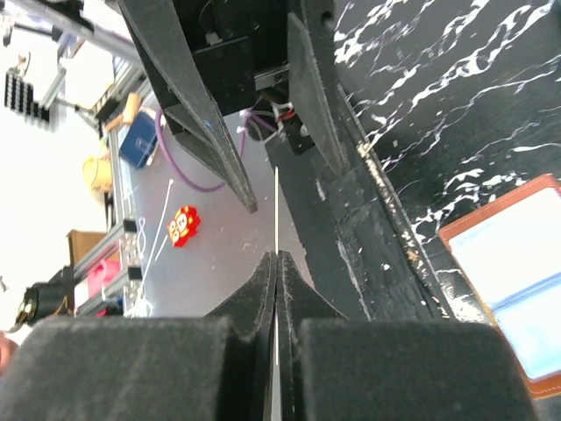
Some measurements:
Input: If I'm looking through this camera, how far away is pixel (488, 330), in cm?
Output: 3.3
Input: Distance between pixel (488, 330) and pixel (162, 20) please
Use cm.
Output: 16.8
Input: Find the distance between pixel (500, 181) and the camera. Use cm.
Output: 32.0
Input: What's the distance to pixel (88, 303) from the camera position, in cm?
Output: 77.8
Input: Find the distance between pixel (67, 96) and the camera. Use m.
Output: 0.949
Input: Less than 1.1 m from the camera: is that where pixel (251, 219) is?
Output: yes
